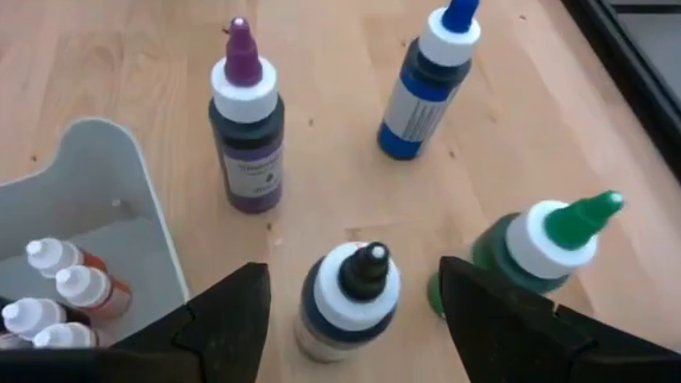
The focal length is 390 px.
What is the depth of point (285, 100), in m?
0.275
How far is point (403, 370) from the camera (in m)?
0.200
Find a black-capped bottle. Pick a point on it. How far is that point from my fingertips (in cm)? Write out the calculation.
Where the fingertips would meet: at (357, 270), depth ≈ 10.9 cm
Black-capped bottle: at (348, 301), depth ≈ 12.0 cm
Ahead = object depth − fingertip depth = 12.0 − 10.9 = 1.1 cm
Right of the fingertips ≈ -0.2 cm
Down from the fingertips ≈ 1.2 cm
Distance = √(ahead² + right² + down²) = √(1.1² + (-0.2)² + 1.2²) = 1.6 cm
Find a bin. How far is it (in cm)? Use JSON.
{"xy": [103, 180], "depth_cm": 18.7}
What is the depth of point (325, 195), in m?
0.243
